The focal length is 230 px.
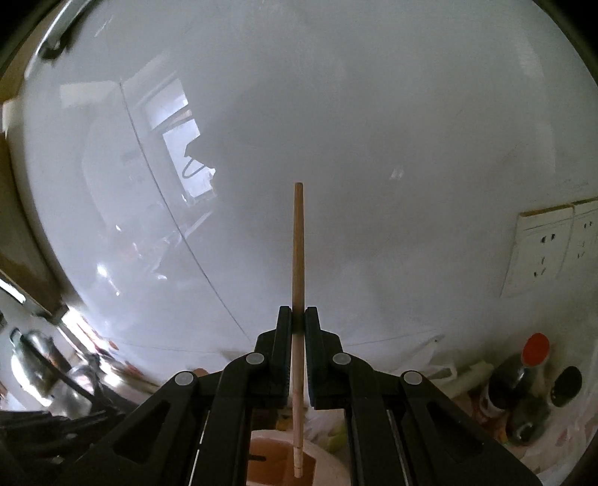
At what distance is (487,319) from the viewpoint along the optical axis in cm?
15.8

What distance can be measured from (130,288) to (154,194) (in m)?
0.14

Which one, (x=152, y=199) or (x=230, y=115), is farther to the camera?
(x=152, y=199)

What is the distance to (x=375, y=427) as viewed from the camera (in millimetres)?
51

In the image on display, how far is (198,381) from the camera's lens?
0.07 m

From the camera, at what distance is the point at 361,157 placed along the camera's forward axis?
0.369 feet

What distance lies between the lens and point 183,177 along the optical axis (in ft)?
0.44

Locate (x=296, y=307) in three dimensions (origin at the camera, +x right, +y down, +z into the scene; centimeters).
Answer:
(-0.1, 2.7, 11.8)

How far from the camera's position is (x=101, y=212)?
16.0 cm

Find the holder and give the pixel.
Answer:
(329, 460)

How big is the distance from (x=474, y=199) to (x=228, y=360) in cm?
29.1

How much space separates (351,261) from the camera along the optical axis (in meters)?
0.15

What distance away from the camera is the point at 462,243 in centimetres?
12.7

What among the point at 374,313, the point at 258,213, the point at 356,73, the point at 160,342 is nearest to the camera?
the point at 356,73

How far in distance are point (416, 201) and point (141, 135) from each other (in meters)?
0.19

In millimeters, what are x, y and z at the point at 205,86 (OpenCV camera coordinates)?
(-53, -97, 98)

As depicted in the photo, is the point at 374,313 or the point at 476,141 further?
the point at 374,313

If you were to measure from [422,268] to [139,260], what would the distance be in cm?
24.2
